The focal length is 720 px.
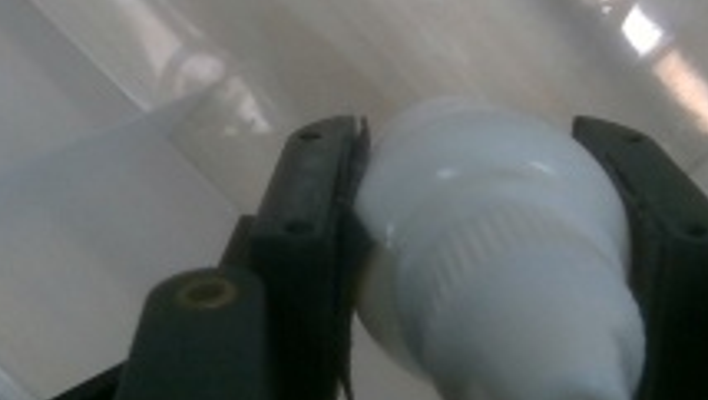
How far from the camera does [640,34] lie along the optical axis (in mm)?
161

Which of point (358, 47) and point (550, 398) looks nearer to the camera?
point (550, 398)

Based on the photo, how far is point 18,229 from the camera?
184 millimetres

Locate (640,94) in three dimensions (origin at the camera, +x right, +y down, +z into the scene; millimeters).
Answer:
(68, -25, 165)

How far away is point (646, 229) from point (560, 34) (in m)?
0.095

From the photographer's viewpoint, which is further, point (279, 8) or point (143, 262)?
point (143, 262)

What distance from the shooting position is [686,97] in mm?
165

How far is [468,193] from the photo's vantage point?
0.079 m

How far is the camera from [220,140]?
6.87 inches

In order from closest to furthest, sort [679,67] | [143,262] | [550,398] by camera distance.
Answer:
[550,398], [679,67], [143,262]

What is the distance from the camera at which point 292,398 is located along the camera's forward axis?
80 millimetres

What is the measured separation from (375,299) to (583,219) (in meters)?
0.026

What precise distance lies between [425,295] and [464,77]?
4.01 inches

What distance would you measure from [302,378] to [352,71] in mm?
101

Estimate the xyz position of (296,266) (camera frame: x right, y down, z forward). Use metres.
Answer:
(-0.006, 0.007, 0.077)

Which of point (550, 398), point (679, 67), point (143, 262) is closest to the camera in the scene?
point (550, 398)

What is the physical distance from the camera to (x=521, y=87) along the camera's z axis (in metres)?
0.167

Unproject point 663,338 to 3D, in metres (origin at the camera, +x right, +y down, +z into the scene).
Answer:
(0.033, 0.015, 0.076)

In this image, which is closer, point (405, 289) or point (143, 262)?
point (405, 289)

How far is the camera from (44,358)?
0.194 metres

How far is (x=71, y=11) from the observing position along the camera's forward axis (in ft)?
0.549
